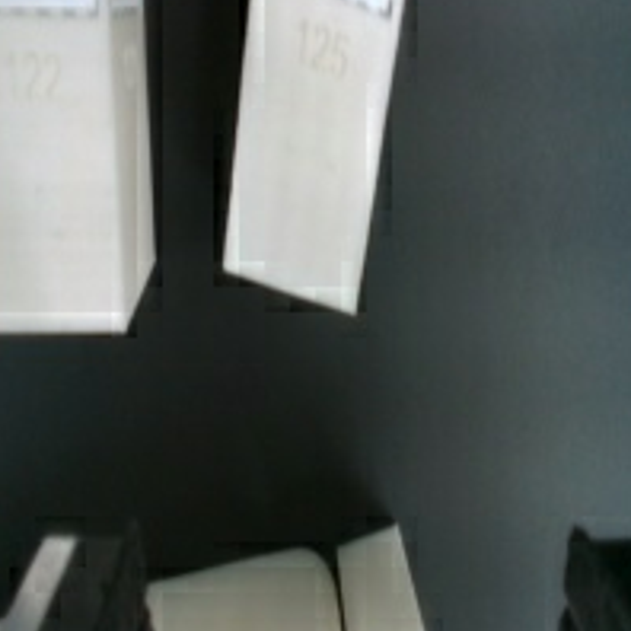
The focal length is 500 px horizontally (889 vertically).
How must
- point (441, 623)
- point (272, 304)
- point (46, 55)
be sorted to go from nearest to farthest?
1. point (46, 55)
2. point (272, 304)
3. point (441, 623)

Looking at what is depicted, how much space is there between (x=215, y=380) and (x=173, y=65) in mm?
51

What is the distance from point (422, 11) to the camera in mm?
132

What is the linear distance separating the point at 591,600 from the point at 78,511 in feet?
0.44

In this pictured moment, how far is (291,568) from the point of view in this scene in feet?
0.52

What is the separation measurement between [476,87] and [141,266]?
92mm

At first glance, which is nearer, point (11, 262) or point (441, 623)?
point (11, 262)

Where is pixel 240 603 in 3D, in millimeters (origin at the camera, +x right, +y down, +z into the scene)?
(-22, 49, 152)

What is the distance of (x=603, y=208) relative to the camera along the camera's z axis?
14.8 cm

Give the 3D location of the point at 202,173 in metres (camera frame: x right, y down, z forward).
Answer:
(-0.030, -0.021, 0.135)

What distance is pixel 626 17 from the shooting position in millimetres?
137

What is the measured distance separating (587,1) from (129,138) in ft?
0.39

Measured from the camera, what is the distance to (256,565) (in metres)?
0.16

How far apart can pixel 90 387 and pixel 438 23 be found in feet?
0.37

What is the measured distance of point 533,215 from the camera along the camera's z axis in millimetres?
146

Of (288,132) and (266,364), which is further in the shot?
(266,364)

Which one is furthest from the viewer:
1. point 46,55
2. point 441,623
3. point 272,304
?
point 441,623

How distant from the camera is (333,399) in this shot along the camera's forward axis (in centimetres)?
15.2

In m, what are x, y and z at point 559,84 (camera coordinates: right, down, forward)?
(0.068, -0.036, 0.139)

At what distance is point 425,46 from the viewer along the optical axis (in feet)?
0.44

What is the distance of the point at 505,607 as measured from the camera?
0.17 metres

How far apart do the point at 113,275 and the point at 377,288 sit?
7.2 centimetres
